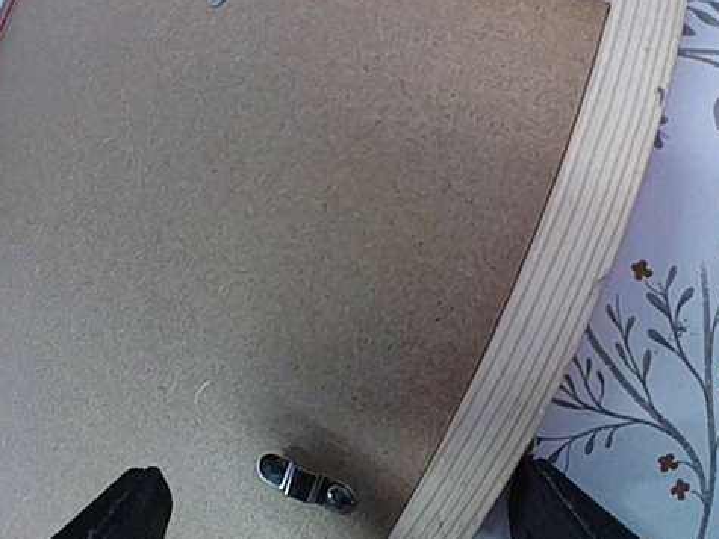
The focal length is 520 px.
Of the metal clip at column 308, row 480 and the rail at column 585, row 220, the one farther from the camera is the metal clip.
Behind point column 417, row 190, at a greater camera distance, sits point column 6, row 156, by 8.7 centimetres.
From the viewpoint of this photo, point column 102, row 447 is 14.6 centimetres away.
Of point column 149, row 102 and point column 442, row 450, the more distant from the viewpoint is point column 149, row 102.
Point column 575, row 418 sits 9.8 centimetres from the camera.
